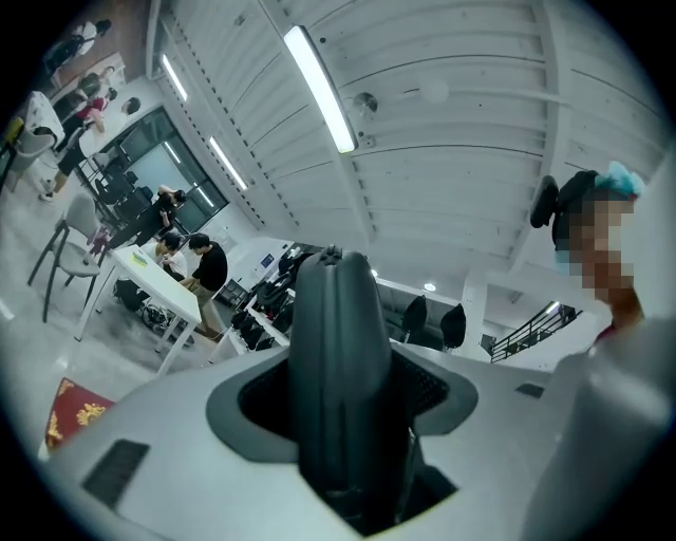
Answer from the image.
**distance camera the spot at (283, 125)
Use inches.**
63.4 in

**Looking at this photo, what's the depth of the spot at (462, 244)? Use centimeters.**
169.6 cm

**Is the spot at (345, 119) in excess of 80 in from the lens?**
nope

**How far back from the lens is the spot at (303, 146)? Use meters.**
1.781 m

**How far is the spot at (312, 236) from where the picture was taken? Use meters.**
3.408 m

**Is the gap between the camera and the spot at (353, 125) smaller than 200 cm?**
yep

